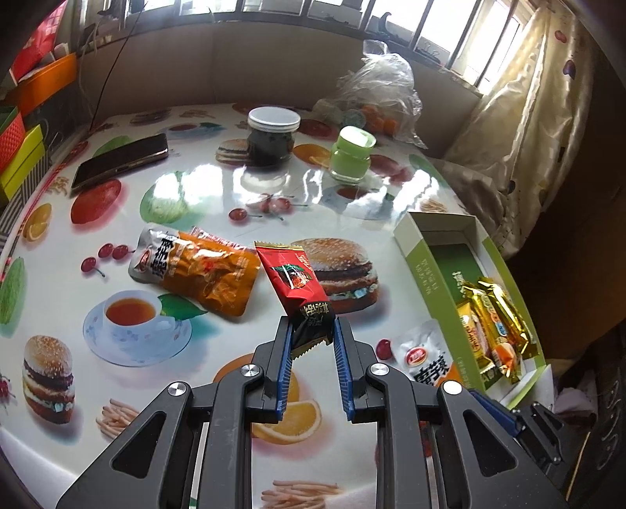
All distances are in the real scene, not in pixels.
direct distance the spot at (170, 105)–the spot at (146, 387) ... 544 mm
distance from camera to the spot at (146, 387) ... 129 mm
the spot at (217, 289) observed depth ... 178 mm
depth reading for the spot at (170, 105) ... 383 mm
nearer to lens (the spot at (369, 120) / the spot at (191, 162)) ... the spot at (191, 162)
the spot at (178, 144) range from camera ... 293 mm
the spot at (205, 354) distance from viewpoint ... 157 mm
